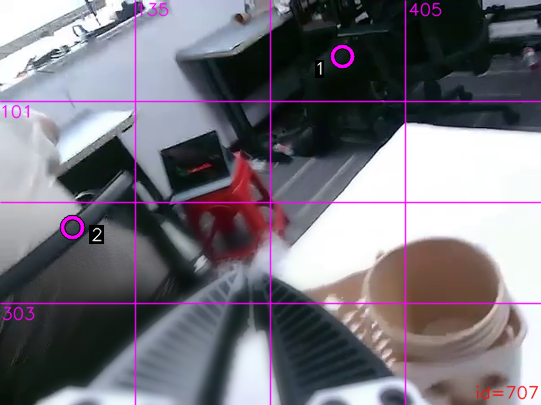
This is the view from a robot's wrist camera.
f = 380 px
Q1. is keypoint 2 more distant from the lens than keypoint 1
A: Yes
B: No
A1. B

